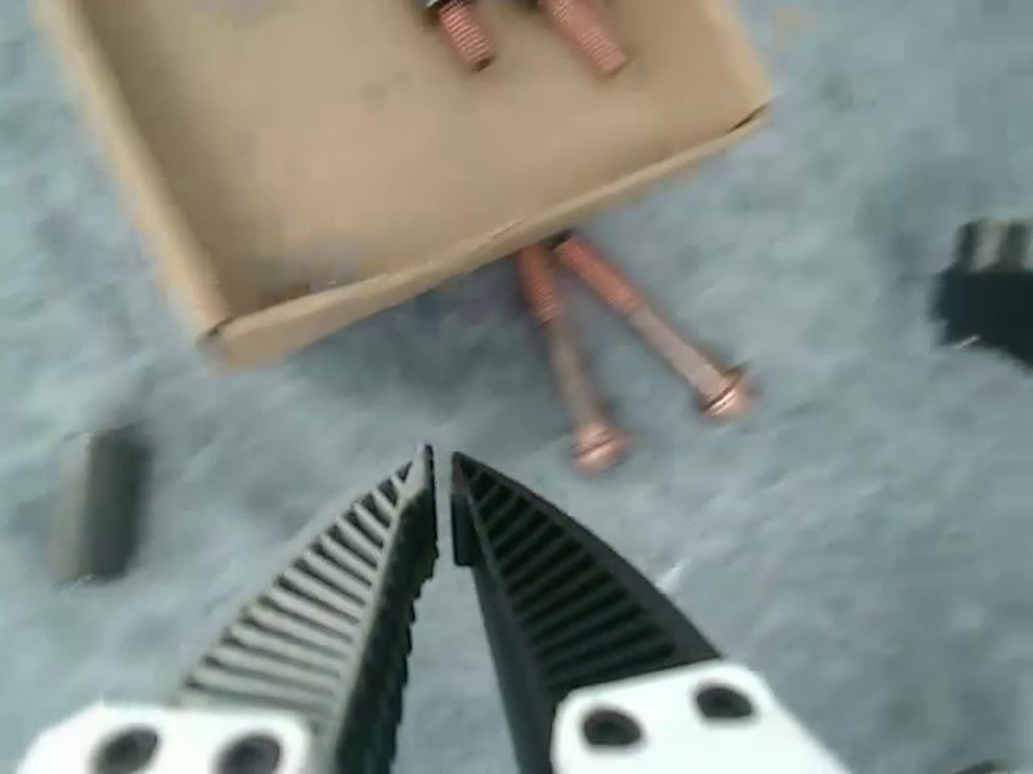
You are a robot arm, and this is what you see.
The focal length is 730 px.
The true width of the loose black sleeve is 0.019 m.
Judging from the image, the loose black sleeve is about 0.035 m long.
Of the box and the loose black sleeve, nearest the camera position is the loose black sleeve.
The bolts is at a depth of 0.204 m.
